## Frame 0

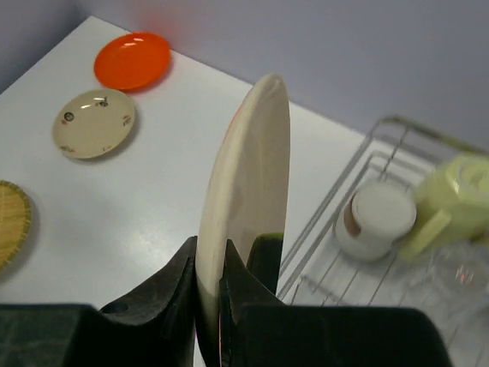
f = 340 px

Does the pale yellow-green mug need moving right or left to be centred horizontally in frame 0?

Left

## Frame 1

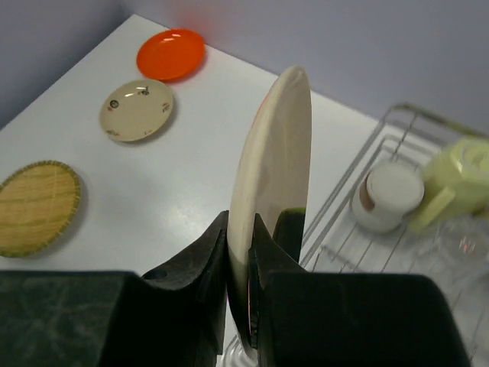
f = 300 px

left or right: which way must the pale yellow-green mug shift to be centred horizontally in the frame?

Left

